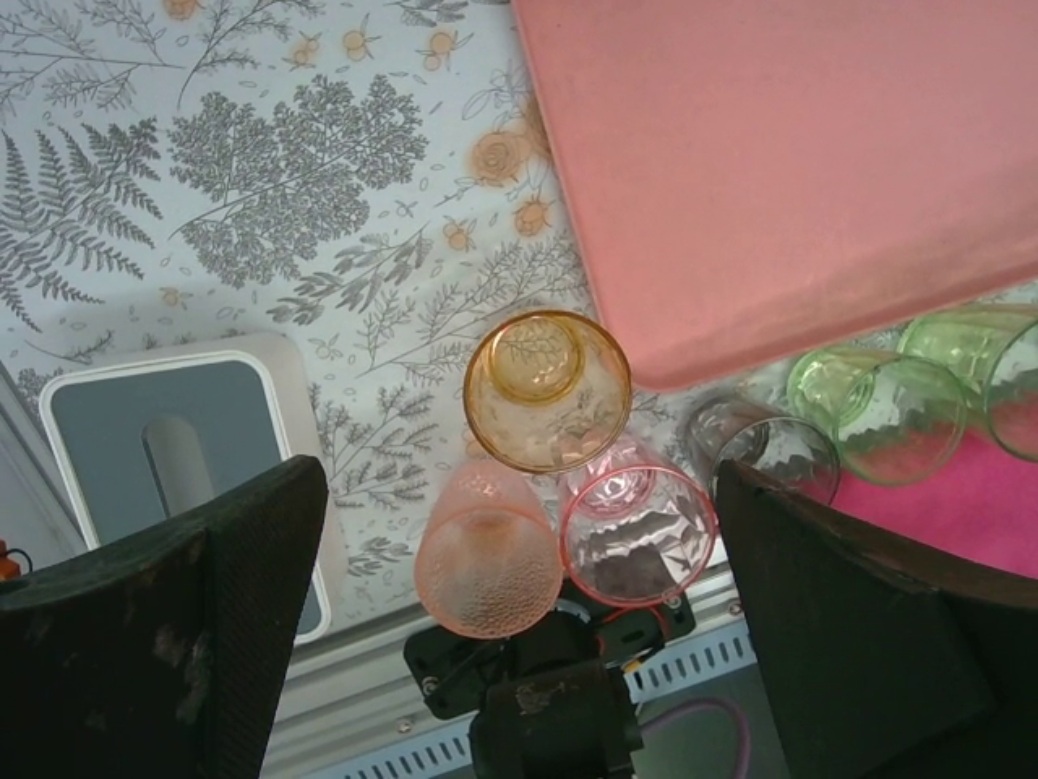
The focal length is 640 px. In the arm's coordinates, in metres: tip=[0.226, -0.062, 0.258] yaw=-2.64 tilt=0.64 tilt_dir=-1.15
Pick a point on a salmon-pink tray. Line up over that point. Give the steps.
Salmon-pink tray: at (795, 174)
Where the gripper would land: (500, 329)
Offset right in the image ~ 0.177 m
Offset up in the image ~ 0.091 m
Image right, in the arm's axes = (cos(yaw), sin(yaw)) = (cos(-2.64), sin(-2.64)) = (-0.877, -0.481)
Image up, in the arm's axes = (-sin(yaw), cos(yaw)) = (0.481, -0.877)
Move = offset right * image right + offset up * image up = 0.177 * (-0.877, -0.481) + 0.091 * (0.481, -0.877) = (-0.111, -0.165) m
New position = tip + move = (0.226, -0.062) + (-0.111, -0.165) = (0.115, -0.227) m
Length of the move = sqrt((-0.111)**2 + (-0.165)**2) = 0.199 m
Lined up already (within 0.02 m)? 0.199 >= 0.02, so no
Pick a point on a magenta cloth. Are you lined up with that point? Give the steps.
Magenta cloth: at (975, 510)
Where the gripper would land: (500, 329)
Offset right in the image ~ 0.300 m
Offset up in the image ~ -0.115 m
Image right, in the arm's axes = (cos(yaw), sin(yaw)) = (cos(-2.64), sin(-2.64)) = (-0.877, -0.481)
Image up, in the arm's axes = (-sin(yaw), cos(yaw)) = (0.481, -0.877)
Move = offset right * image right + offset up * image up = 0.300 * (-0.877, -0.481) + (-0.115) * (0.481, -0.877) = (-0.318, -0.043) m
New position = tip + move = (0.226, -0.062) + (-0.318, -0.043) = (-0.092, -0.105) m
Length of the move = sqrt((-0.318)**2 + (-0.043)**2) = 0.321 m
Lined up (within 0.02 m)? 0.321 >= 0.02, so no
